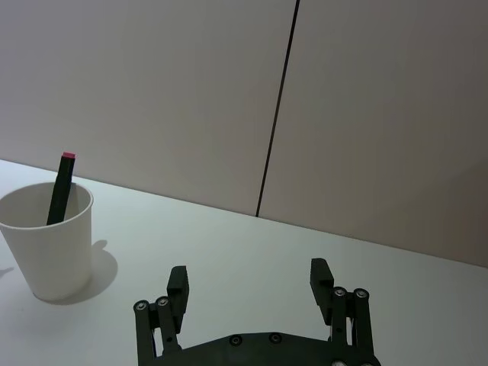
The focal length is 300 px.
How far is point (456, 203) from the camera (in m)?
0.45
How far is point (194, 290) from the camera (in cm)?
38.4
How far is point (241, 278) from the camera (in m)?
0.41
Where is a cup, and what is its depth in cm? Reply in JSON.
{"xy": [49, 252], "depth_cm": 29.9}
